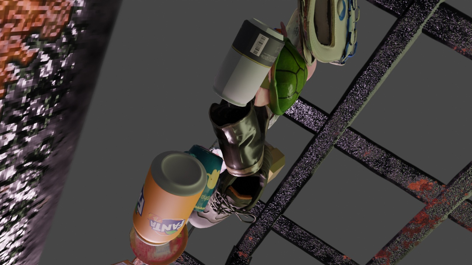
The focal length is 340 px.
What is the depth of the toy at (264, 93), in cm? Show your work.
Edge pixels: (283, 23), (254, 105)
Physical size ≈ 16.4 cm
Size in pixels = √((283 - 254)² + (105 - 23)²) = 87 px
Distance from the camera = focal length × physical size / size in pixels = 340 × 16.4 / 87 = 64.1 cm
